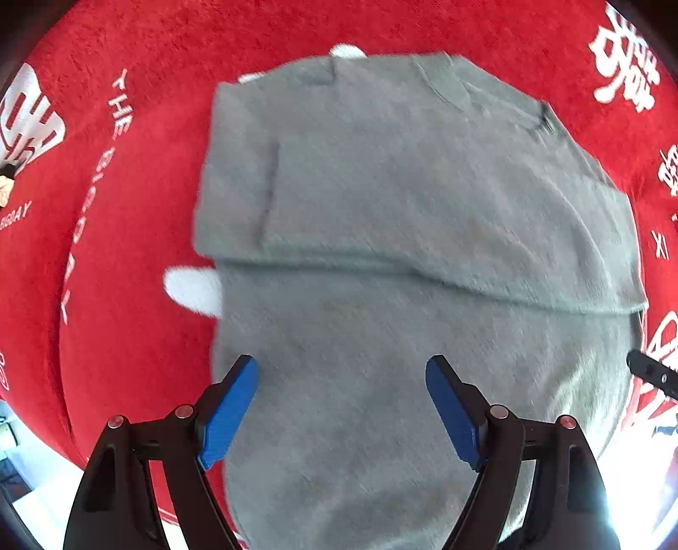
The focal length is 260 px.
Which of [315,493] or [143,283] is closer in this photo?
[315,493]

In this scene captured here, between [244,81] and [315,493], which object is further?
[244,81]

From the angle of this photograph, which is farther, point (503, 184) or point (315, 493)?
point (503, 184)

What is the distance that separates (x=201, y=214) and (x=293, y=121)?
90 mm

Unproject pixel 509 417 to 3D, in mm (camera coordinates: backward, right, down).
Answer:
(-65, 55, 42)

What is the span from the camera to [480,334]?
0.467ft

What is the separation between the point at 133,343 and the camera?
14.8cm

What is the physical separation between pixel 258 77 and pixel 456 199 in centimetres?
18.8

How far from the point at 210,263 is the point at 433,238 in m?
0.142

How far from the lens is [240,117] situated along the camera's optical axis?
156 mm

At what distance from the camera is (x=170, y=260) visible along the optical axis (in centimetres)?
15.6

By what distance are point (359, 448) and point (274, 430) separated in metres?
0.048

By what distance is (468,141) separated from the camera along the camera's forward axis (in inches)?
6.55

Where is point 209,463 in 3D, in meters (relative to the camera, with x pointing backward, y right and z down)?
(-0.063, -0.042, 0.056)

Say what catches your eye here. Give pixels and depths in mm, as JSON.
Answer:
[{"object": "grey garment", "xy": [403, 237], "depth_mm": 149}]

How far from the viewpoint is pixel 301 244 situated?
5.63 inches

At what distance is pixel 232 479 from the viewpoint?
12.0 cm

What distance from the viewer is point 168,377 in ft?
0.473
